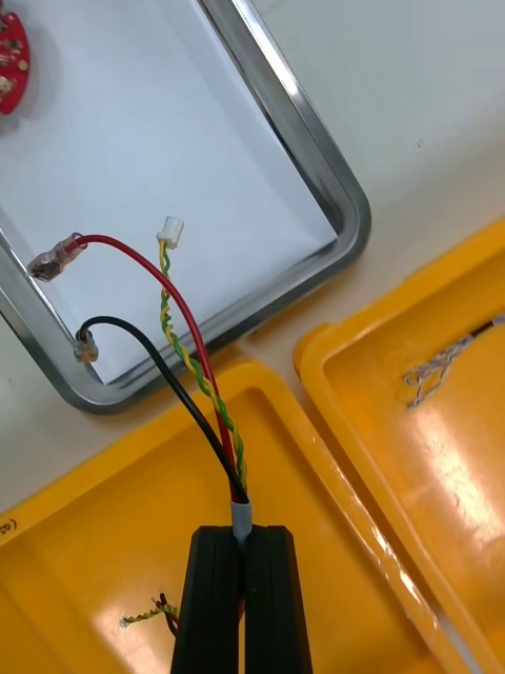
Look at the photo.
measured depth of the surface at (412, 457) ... 34.1 cm
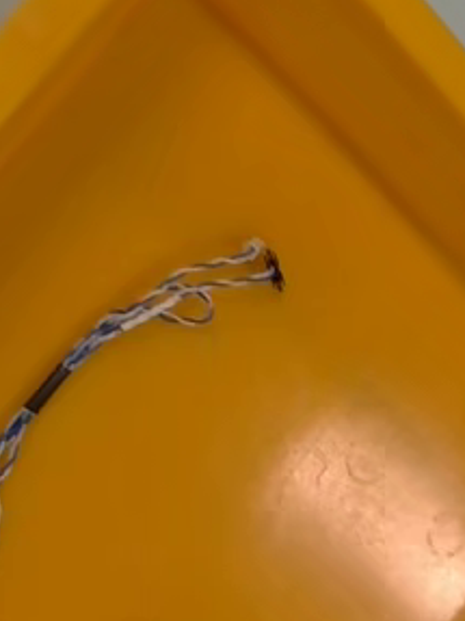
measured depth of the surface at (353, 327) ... 33.3 cm
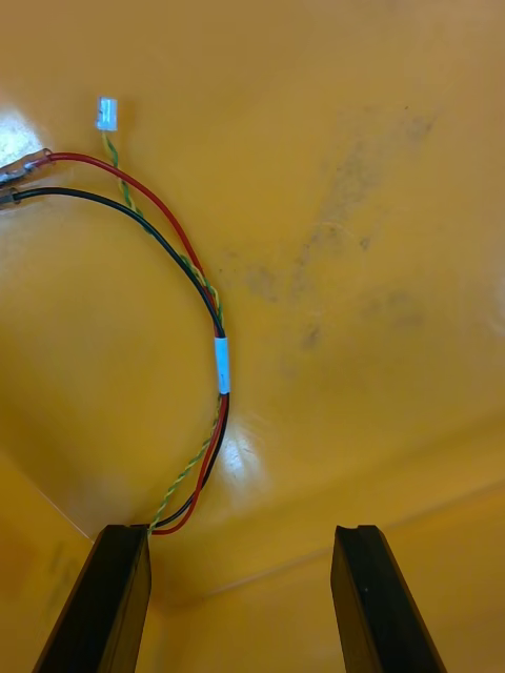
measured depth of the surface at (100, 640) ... 7.2 cm
